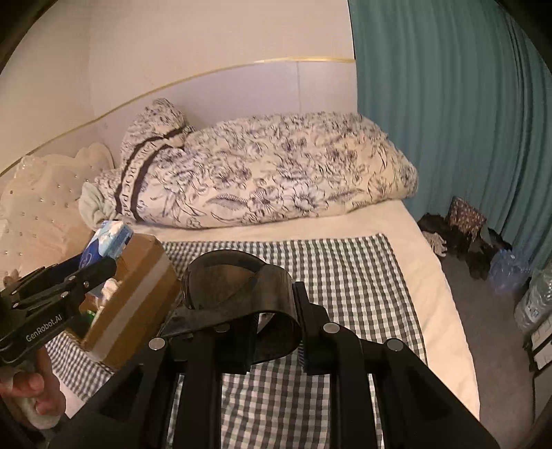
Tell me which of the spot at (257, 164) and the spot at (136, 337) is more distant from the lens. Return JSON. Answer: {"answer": "spot at (257, 164)"}
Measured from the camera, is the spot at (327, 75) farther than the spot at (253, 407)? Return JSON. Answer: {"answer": true}
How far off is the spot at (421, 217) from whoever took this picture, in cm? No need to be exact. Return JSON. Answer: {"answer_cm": 143}
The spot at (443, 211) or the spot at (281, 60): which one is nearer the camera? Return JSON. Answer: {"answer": "spot at (281, 60)"}
